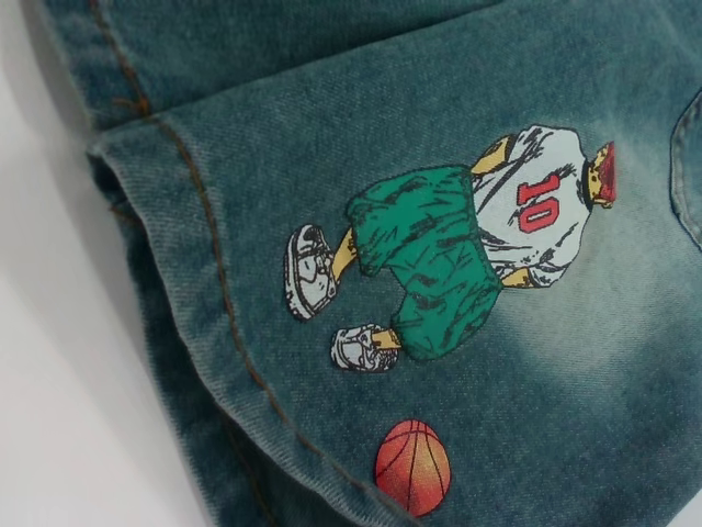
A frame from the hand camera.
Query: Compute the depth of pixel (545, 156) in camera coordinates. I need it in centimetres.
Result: 25.1 cm
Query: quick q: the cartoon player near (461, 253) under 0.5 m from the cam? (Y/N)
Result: Y
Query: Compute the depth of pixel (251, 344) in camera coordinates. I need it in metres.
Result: 0.174 m
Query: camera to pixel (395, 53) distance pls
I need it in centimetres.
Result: 20.2 cm
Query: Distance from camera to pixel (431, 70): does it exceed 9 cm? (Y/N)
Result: Y
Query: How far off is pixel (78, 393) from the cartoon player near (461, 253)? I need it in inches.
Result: 5.1 in
